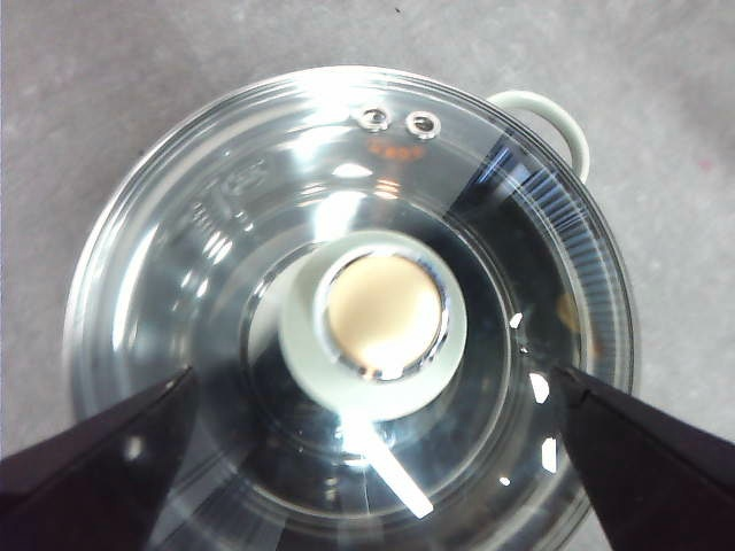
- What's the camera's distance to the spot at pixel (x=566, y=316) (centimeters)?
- 26.0 cm.
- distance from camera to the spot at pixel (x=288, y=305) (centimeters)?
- 19.7 cm.
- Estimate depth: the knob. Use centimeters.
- 17.4 cm.
